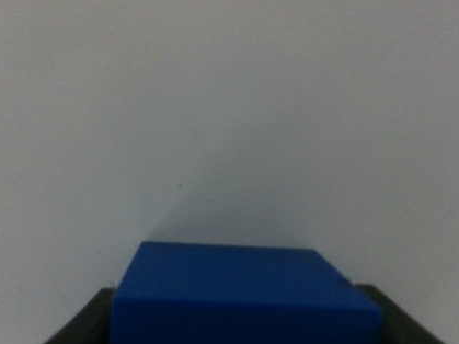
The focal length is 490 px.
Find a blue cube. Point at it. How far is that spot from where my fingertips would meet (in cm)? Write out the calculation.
Where the fingertips would meet: pixel (229, 333), depth ~ 11.9 cm
Blue cube: pixel (241, 319), depth ~ 9.7 cm
Forward = object depth - fingertip depth = 9.7 - 11.9 = -2.2 cm
Right of the fingertips ~ 0.1 cm
Down from the fingertips ~ -0.9 cm
Distance = sqrt(forward**2 + right**2 + down**2) = sqrt((-2.2)**2 + 0.1**2 + (-0.9)**2) = 2.4 cm
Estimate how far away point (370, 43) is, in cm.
13.9
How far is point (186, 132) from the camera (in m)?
0.140
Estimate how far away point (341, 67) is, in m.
0.139
